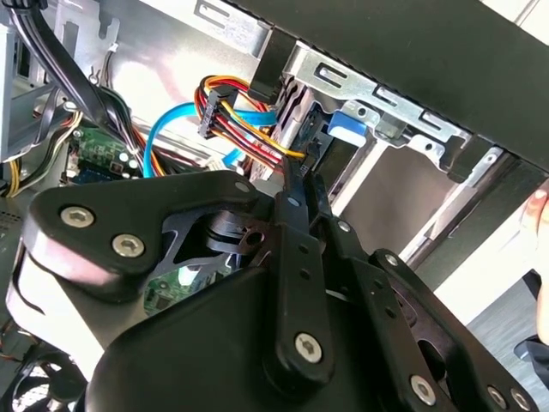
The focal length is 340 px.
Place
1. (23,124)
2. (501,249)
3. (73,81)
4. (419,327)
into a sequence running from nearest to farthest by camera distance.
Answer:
1. (419,327)
2. (73,81)
3. (23,124)
4. (501,249)

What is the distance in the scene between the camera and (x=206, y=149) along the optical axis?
1.054 feet

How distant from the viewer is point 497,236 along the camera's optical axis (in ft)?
1.236

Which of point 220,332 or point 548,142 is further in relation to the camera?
point 548,142

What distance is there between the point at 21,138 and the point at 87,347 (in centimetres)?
21.4

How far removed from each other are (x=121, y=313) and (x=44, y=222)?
0.024 m

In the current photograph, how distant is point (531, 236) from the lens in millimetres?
358

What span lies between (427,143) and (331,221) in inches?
2.52

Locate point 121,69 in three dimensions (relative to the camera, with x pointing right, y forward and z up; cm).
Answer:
(-12.9, 28.6, 11.4)

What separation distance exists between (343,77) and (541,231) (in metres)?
0.339

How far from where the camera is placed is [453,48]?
0.118 meters

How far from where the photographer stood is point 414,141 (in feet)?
0.497

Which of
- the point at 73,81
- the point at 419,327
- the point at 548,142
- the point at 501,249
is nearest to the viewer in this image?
the point at 419,327

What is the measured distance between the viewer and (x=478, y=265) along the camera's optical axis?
0.400 meters

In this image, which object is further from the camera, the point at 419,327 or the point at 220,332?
the point at 419,327

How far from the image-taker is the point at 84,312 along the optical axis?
6.7 cm

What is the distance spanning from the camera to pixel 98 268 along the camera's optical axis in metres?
0.066

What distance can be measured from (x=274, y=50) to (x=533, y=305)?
2.047 meters

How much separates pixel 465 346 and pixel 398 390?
39 mm

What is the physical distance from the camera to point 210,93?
14.6 cm

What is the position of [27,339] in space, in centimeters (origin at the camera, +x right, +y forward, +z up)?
(-26.0, 35.6, -14.4)

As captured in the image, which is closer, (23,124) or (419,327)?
(419,327)

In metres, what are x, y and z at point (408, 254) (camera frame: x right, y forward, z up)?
(0.069, 0.173, -0.026)
